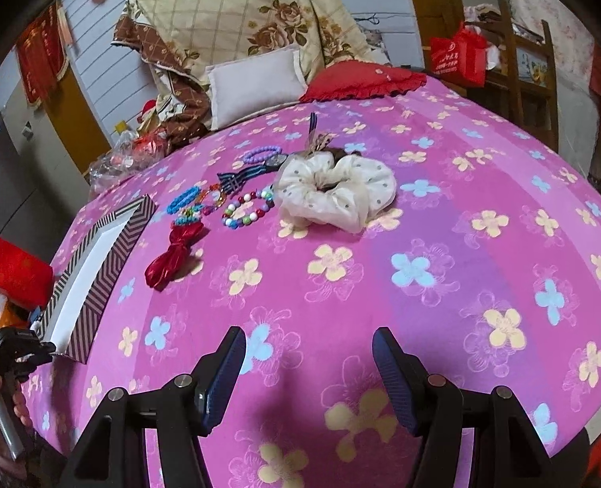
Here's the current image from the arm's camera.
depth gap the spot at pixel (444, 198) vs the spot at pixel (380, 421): 121 mm
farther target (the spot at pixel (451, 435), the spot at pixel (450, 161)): the spot at pixel (450, 161)
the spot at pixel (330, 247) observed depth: 231 mm
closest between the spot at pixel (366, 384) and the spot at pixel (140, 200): the spot at pixel (366, 384)
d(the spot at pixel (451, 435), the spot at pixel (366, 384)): 105 mm
